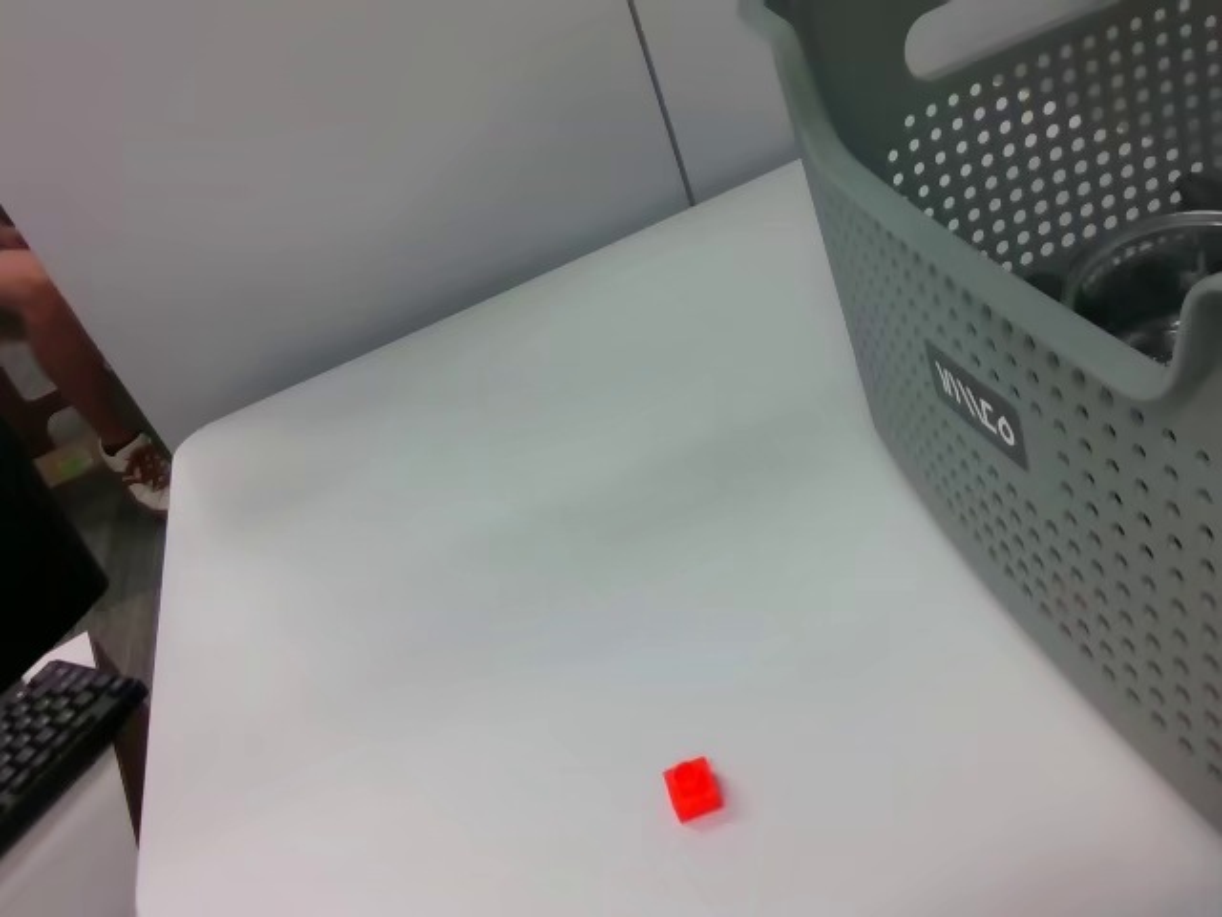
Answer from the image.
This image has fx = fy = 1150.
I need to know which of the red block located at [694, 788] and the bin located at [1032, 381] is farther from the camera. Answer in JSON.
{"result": "red block"}
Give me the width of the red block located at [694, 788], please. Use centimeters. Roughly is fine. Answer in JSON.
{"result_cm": 2}
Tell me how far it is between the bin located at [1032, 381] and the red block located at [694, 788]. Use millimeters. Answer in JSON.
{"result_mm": 178}
